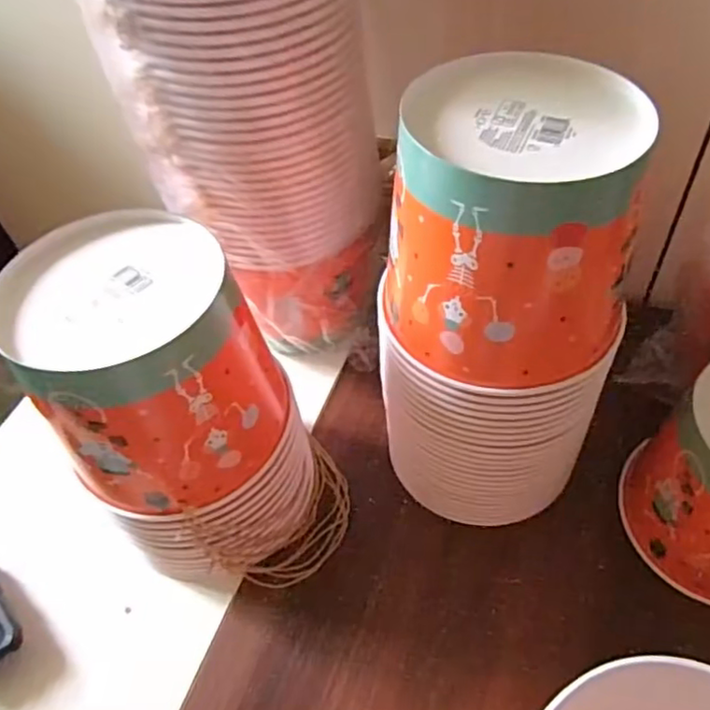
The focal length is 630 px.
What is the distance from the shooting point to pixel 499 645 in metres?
0.449

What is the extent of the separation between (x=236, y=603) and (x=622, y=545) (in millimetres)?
311

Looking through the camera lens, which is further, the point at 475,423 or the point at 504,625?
the point at 504,625

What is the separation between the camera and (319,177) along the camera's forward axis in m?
0.481

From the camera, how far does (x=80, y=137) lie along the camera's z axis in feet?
3.718

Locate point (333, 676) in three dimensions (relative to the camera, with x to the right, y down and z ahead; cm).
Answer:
(-1.5, 23.3, 44.7)

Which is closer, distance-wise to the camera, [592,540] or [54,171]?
[592,540]

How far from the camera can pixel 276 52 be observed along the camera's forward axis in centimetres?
40.7

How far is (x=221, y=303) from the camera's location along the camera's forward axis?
37.6 centimetres

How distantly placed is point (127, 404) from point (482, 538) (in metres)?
0.295

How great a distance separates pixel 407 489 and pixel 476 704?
0.569ft

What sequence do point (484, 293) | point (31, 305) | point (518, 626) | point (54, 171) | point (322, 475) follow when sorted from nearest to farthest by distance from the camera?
point (484, 293)
point (31, 305)
point (518, 626)
point (322, 475)
point (54, 171)

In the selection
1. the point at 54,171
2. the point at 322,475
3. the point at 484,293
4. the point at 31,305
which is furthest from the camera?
the point at 54,171

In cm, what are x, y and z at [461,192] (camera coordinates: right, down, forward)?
(5.6, -8.3, 32.2)

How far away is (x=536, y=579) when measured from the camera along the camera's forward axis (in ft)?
1.567

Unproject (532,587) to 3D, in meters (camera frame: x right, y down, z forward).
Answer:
(0.140, 0.183, 0.475)

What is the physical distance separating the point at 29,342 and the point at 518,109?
11.78 inches

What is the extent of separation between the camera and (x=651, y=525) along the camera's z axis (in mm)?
466

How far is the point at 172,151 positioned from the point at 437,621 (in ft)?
1.309

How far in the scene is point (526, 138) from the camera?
323 mm

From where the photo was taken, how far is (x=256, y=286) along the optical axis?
0.541 m

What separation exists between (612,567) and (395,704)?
201 millimetres

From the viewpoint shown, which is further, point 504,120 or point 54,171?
point 54,171
